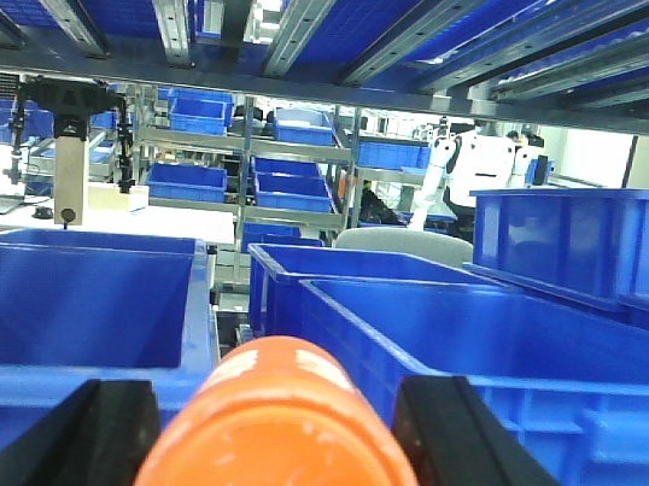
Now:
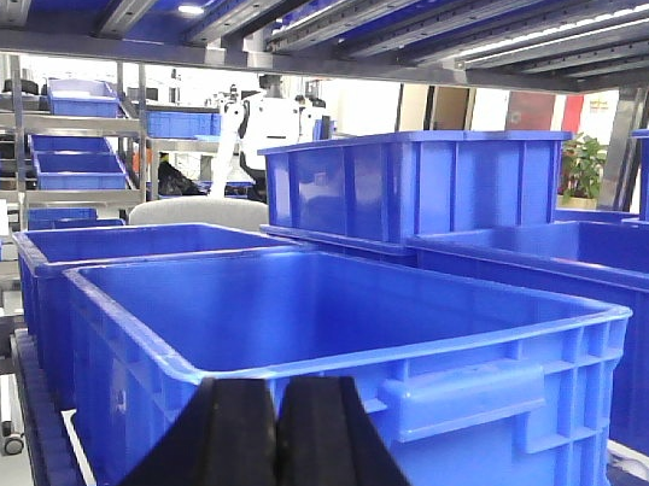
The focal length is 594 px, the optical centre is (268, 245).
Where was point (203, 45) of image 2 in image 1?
[430, 93]
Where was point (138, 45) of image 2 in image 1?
[372, 92]
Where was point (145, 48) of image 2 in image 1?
[378, 95]
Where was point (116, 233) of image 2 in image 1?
[330, 253]
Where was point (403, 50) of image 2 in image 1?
[639, 103]
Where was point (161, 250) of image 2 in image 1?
[366, 273]
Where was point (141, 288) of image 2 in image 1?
[358, 304]
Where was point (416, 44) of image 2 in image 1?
out of view
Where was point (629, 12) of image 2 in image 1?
out of view
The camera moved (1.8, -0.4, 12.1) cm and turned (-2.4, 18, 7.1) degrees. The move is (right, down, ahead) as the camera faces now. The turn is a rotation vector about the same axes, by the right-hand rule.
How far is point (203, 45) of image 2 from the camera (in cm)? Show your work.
Match in image 1: (430, 93)
Lens distortion: small
With the camera's turn undone = (430, 93) rotated by (2.4, -18, -7.1) degrees = (220, 64)
Shift in y = 64 - 45 = 19 px
Pixels from centre = 64 - 245 = -181 px
Depth = (focal length * move down - pixels from centre * move ahead) / shift = (594 * (-0.4) - (-181) * 12.1) / 19 = (-237.6 - (-2190.1)) / 19 = 1952.5 / 19 = 102.8 cm
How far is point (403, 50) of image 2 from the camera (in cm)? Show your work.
Match in image 1: (639, 103)
Lens distortion: small
With the camera's turn undone = (639, 103) rotated by (2.4, -18, -7.1) degrees = (400, 66)
Shift in y = 66 - 50 = 16 px
Pixels from centre = 66 - 245 = -179 px
Depth = (focal length * move down - pixels from centre * move ahead) / shift = (594 * (-0.4) - (-179) * 12.1) / 16 = (-237.6 - (-2165.9)) / 16 = 1928.3 / 16 = 120.5 cm
